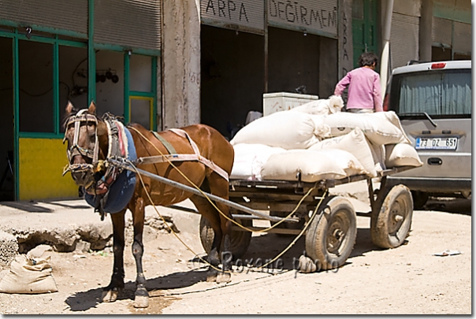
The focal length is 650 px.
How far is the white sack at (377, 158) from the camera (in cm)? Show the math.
Opposite edges: (369, 140), (377, 172)
Actual size ≈ 41.3 cm
Size in the image = √((377 - 369)² + (172 - 140)²) = 33 px
Distance = focal length · actual size / size in the image = 650 · 41.3 / 33 = 813.5 cm
